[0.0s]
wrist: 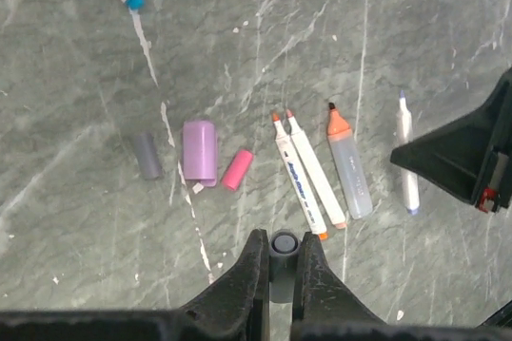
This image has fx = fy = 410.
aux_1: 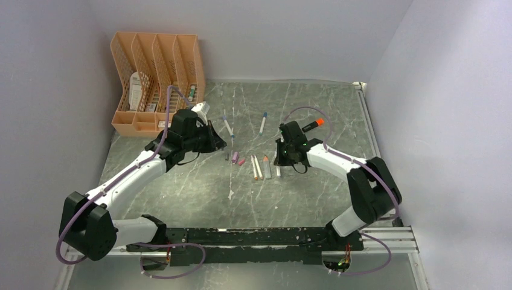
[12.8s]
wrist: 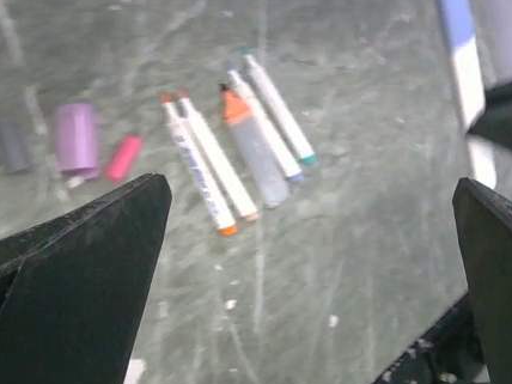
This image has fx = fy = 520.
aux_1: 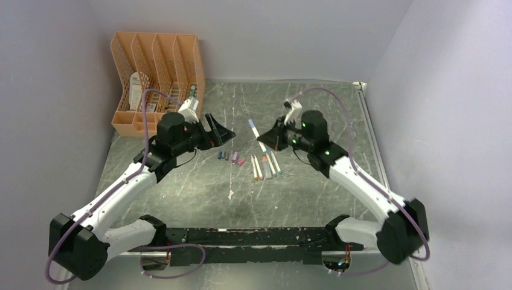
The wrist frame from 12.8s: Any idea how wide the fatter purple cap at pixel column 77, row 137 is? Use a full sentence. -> From the image, the width of the fatter purple cap at pixel column 77, row 137 is estimated at 0.9 inches.
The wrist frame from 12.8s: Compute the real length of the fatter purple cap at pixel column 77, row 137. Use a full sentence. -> Tip to tip, the fatter purple cap at pixel column 77, row 137 measures about 1.7 inches.
